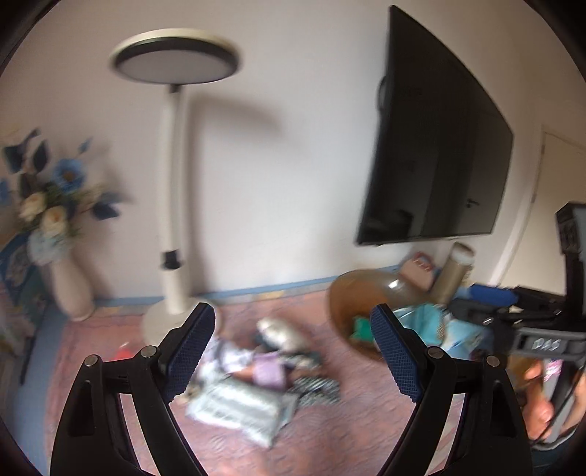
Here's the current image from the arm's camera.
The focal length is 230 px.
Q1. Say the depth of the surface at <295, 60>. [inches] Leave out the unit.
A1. 12.2

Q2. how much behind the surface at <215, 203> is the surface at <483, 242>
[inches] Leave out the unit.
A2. 23.5

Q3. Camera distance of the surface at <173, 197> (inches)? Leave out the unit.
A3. 12.5

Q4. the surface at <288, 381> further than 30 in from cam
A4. nope

